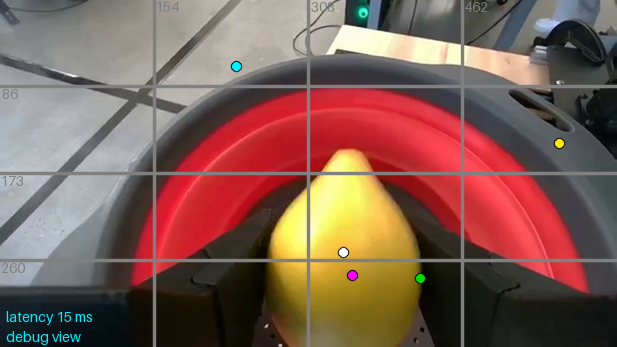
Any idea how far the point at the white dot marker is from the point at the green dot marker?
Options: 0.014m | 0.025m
0.025m
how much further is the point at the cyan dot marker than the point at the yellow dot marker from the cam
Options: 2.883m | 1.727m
1.727m
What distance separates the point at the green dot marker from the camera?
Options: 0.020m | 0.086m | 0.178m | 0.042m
0.086m
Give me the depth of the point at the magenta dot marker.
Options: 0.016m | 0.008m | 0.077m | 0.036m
0.077m
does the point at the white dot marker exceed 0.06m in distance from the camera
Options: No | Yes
Yes
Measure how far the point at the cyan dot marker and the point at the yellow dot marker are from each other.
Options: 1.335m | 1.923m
1.923m
